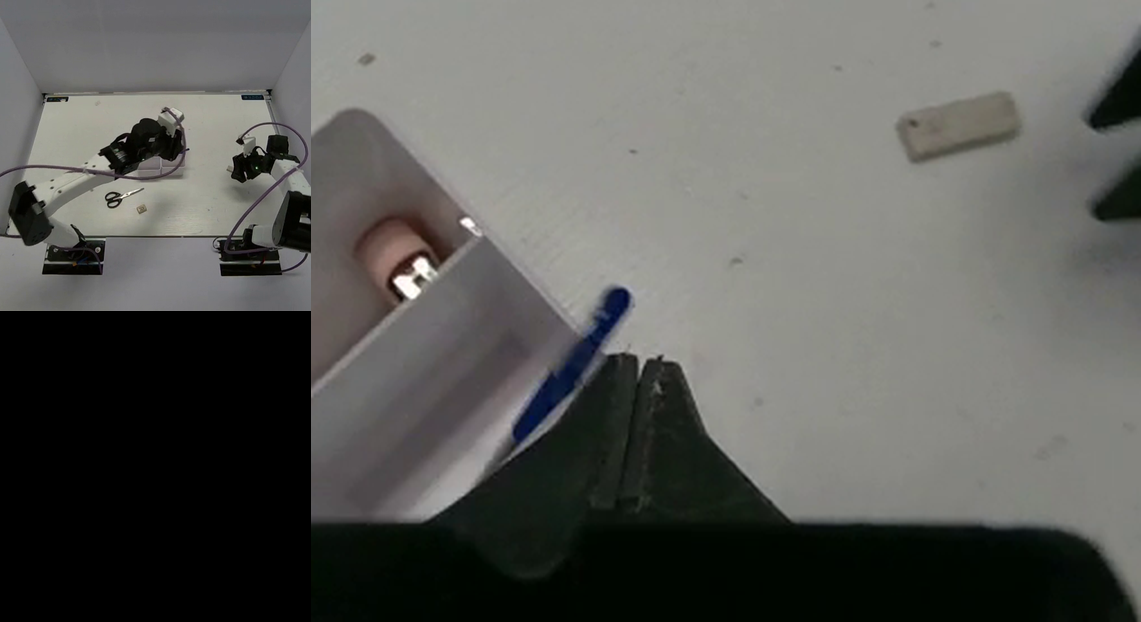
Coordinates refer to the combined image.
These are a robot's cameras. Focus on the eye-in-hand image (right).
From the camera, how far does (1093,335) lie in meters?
0.40

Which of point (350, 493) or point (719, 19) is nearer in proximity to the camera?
point (350, 493)

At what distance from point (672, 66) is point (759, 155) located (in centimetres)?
5.9

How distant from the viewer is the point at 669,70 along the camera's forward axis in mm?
404

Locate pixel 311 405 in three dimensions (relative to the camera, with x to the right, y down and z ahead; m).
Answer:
(-0.115, 0.026, 0.240)

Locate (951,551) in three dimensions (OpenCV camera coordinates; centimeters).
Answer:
(0.9, 0.9, 3.4)

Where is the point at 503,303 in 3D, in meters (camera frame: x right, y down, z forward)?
(-0.080, -0.003, 0.313)

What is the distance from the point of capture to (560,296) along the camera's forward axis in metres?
0.37

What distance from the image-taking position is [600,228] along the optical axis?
0.38 m

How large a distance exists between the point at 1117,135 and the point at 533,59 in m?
0.28

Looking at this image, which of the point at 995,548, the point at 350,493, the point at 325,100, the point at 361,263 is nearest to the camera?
the point at 995,548

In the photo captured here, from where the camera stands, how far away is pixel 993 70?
42.9 cm

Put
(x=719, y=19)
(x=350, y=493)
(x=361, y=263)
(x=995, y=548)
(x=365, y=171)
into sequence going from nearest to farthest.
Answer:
(x=995, y=548) < (x=365, y=171) < (x=361, y=263) < (x=350, y=493) < (x=719, y=19)

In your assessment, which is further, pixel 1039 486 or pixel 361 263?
pixel 1039 486

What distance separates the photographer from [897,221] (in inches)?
15.75

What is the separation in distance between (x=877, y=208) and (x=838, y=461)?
0.12m

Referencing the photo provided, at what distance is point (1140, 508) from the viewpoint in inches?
15.00

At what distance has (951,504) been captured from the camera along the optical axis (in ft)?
1.21

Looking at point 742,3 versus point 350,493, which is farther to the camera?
point 742,3

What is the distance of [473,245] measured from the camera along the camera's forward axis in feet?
0.83

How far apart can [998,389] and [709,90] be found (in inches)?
7.24

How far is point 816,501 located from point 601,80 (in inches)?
8.20

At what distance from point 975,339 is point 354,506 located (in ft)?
0.86
